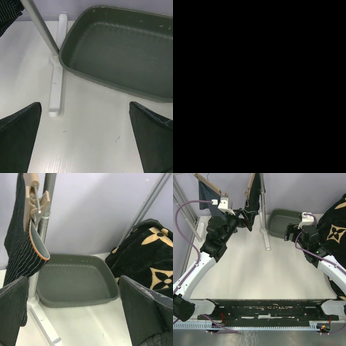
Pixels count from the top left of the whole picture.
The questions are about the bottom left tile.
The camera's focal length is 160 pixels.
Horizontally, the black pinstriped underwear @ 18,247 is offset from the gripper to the left.
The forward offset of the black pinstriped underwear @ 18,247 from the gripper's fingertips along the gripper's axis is 7.7 centimeters.
